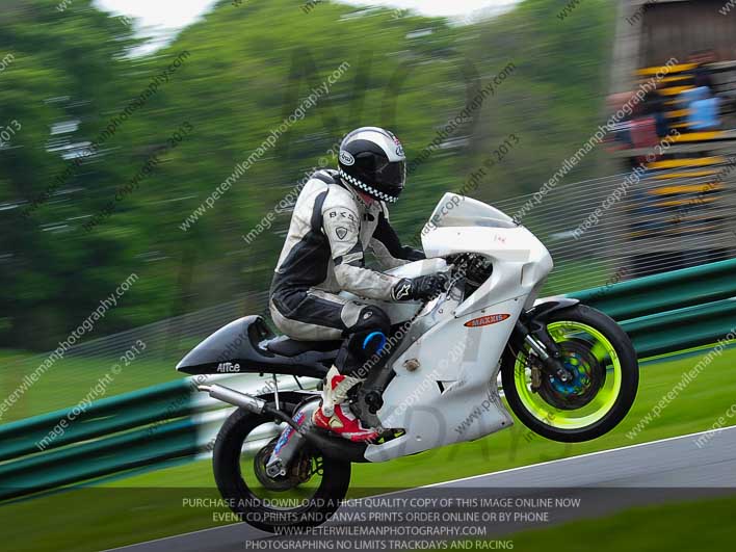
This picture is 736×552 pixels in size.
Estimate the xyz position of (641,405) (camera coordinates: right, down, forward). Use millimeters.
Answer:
(1842, 874, 15145)

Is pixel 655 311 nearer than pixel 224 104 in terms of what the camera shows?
Yes

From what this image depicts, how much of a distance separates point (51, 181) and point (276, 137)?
12.3ft

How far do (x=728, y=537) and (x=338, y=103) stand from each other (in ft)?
81.9

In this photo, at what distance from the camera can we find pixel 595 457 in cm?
1318

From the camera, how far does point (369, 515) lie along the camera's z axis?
12.5m

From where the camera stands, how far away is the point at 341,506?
13.2m

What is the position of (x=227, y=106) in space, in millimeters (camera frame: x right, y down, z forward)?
(-2192, -2637, 35076)

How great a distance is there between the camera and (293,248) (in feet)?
39.5

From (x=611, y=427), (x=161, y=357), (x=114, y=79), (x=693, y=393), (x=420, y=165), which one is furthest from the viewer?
(x=114, y=79)

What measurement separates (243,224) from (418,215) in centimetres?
298

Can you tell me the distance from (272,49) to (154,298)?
717 cm

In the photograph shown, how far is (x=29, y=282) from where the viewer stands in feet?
109

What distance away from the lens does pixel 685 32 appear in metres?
24.9

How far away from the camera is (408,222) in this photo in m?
28.4

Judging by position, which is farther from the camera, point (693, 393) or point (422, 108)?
point (422, 108)

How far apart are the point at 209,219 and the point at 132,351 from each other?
1346 cm

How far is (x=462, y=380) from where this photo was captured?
1165 centimetres

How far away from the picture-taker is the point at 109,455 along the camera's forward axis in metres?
17.3

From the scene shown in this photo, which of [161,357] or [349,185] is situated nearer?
[349,185]

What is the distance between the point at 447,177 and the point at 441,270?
61.6 ft

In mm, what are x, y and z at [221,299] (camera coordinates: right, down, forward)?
(-1817, 297, 28043)

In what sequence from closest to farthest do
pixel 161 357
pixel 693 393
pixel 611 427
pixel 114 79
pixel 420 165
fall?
1. pixel 611 427
2. pixel 693 393
3. pixel 161 357
4. pixel 420 165
5. pixel 114 79
